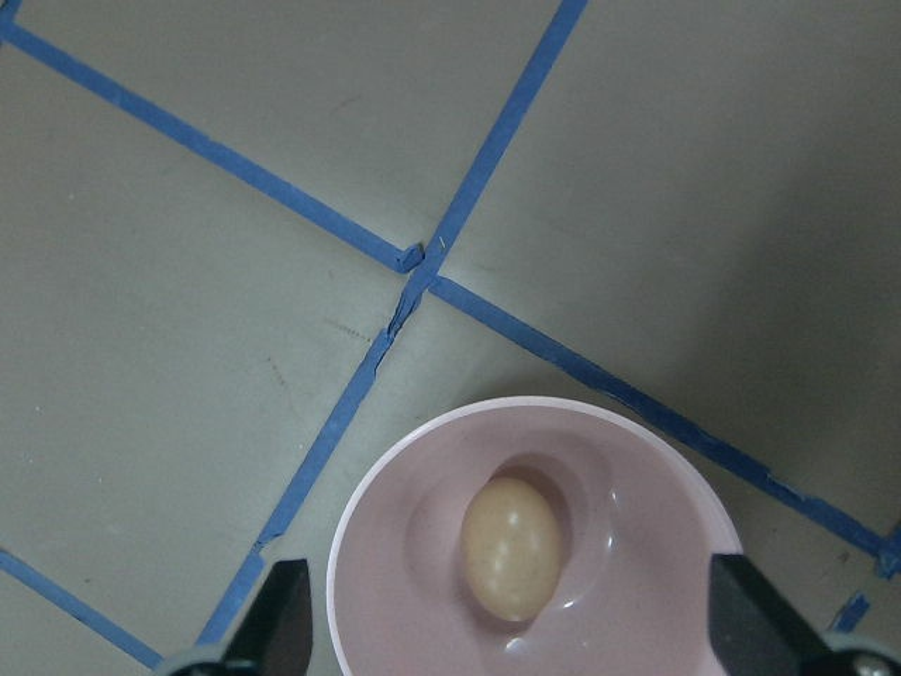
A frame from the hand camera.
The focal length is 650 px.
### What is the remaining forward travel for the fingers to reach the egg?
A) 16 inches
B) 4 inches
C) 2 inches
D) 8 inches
B) 4 inches

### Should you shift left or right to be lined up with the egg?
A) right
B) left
A) right

